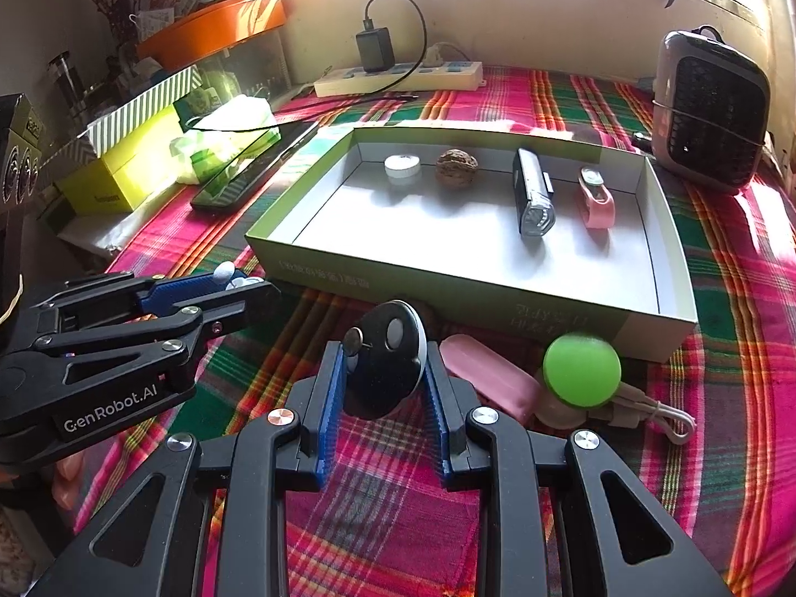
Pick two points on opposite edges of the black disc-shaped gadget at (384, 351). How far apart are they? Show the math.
True size ≈ 3.9 cm
Edges: (384, 303), (385, 415)
Size in the image = √((385 − 384)² + (415 − 303)²) = 112 px
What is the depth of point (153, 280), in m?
0.144
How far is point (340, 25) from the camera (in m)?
0.503
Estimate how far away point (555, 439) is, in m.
0.069
